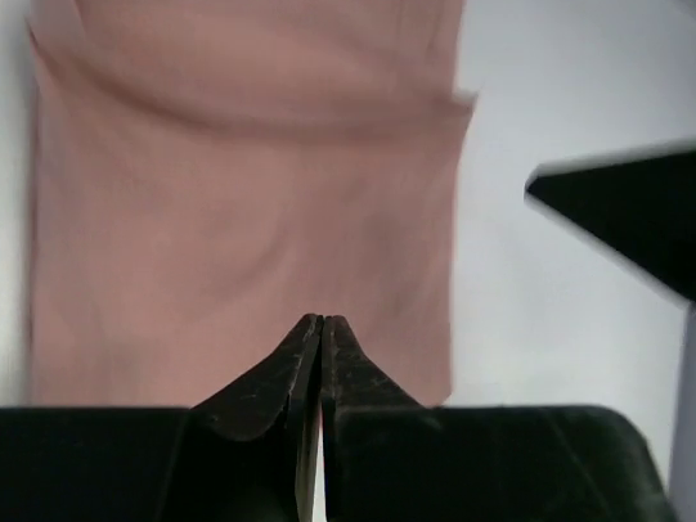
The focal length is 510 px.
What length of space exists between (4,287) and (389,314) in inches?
8.74

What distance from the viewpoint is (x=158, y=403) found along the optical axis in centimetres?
26.1

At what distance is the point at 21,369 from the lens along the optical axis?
225 millimetres

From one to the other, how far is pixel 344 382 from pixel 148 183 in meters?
0.20

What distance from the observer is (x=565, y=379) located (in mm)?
482

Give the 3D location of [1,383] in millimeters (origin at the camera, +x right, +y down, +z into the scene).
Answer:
(-156, 55, 221)

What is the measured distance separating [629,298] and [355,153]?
38.7 cm

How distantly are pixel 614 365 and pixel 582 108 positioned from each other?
27.0 centimetres

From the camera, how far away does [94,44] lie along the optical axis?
236 millimetres

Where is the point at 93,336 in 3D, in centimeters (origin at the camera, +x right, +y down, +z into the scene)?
(-12.4, 3.7, 24.1)

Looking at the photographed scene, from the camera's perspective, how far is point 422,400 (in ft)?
1.21

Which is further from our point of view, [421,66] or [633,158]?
[421,66]

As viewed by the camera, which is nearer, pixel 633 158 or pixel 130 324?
pixel 633 158

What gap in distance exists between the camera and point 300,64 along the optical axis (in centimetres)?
29.9

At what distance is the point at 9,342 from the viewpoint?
0.728 feet

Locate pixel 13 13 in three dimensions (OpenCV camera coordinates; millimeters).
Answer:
(-146, -108, 217)

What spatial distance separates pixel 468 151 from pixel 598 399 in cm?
31.3

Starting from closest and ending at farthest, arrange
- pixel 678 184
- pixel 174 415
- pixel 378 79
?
pixel 174 415 → pixel 678 184 → pixel 378 79

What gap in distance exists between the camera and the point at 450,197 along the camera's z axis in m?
0.38

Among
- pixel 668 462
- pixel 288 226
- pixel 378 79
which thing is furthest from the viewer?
pixel 668 462

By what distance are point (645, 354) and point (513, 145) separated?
1.071 ft

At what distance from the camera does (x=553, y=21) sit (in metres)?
0.44
